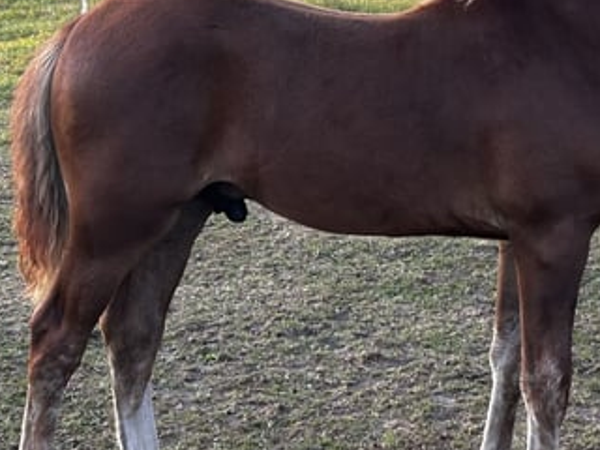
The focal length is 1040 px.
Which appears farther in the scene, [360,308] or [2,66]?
[2,66]

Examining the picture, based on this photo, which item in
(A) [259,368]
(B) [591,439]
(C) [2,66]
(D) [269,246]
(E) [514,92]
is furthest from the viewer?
(C) [2,66]

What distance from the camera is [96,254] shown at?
3.21m

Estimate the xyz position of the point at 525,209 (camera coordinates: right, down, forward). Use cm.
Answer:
(67, -5, 304)

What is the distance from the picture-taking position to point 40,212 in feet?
11.3

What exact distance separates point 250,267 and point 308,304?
0.75 m

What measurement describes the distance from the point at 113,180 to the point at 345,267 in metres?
2.97

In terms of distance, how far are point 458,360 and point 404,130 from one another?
1.91 meters

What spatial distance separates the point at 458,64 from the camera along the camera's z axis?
10.2 ft

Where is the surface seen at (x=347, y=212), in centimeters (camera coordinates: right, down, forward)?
(15, -4, 323)

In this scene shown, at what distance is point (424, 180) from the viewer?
3122 millimetres

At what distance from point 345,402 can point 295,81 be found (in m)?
1.73

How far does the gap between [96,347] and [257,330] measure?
2.53 ft

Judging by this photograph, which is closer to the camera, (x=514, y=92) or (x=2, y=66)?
(x=514, y=92)

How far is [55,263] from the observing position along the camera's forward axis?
347 centimetres

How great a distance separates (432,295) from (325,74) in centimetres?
255

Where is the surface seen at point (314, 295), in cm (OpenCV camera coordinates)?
(8, 37, 558)

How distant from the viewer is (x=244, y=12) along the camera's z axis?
10.6ft

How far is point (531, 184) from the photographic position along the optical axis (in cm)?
301

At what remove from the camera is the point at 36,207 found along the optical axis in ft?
11.3

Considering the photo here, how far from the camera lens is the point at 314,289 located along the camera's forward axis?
5.67 m

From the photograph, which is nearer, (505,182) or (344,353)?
(505,182)

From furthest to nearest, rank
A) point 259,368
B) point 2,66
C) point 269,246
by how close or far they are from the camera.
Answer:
point 2,66, point 269,246, point 259,368
